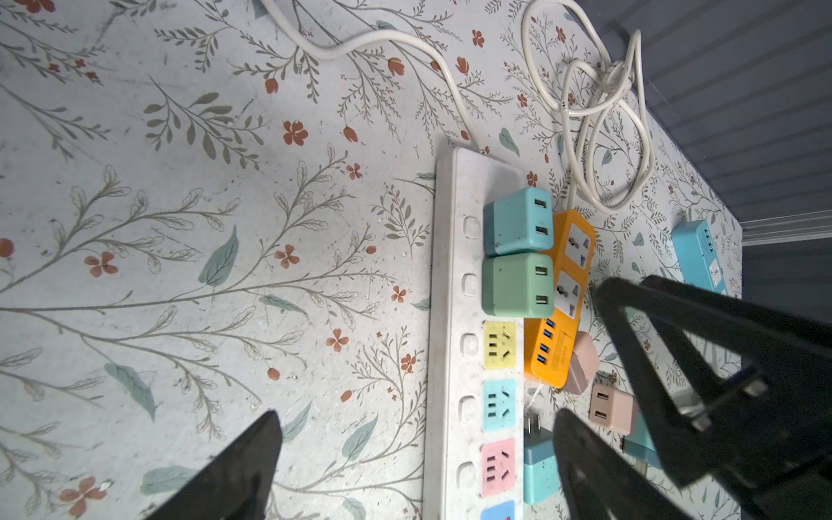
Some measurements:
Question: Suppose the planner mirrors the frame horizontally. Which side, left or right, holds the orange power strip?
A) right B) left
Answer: B

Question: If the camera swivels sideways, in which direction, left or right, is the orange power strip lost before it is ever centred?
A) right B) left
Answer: B

